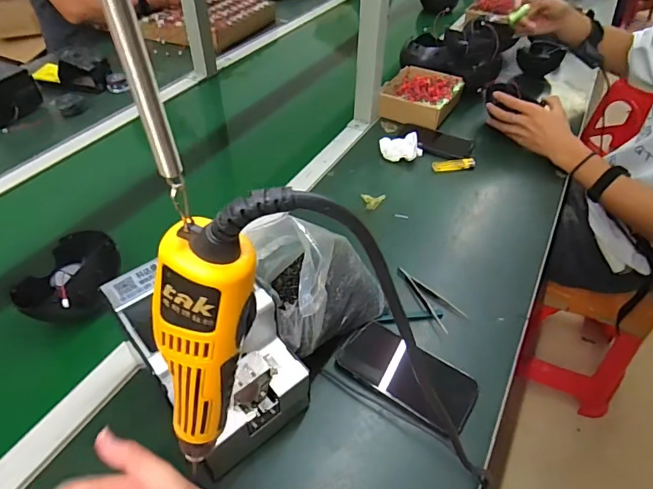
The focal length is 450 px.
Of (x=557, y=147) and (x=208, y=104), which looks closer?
(x=557, y=147)

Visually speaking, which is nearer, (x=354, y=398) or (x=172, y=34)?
(x=354, y=398)

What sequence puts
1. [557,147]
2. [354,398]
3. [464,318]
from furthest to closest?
[557,147] → [464,318] → [354,398]

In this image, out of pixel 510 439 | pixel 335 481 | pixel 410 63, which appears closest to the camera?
pixel 335 481

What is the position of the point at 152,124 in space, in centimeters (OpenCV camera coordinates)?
(-5.7, -3.9, 14.7)

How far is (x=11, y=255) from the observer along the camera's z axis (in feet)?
2.685

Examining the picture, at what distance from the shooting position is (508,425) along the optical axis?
1216mm

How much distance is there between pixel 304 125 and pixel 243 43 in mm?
298

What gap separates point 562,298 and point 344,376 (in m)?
0.782

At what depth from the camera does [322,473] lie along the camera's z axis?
469 mm

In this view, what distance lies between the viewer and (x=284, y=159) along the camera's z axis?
1254 millimetres

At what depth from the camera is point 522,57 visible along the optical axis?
1140mm

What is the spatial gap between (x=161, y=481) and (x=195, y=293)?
262 mm

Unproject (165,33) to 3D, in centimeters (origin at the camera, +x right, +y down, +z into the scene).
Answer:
(-43.6, -57.1, 121.3)

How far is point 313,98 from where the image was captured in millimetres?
1187

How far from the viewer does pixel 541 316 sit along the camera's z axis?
1150 mm

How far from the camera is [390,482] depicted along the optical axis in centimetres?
45.2

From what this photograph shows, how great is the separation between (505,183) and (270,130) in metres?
0.658

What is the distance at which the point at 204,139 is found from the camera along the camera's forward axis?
111.8 centimetres

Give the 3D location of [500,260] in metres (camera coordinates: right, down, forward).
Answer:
(0.271, 0.024, 0.694)

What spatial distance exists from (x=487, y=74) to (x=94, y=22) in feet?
3.486

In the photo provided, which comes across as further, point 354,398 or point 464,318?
point 464,318

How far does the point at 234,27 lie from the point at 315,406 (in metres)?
1.073
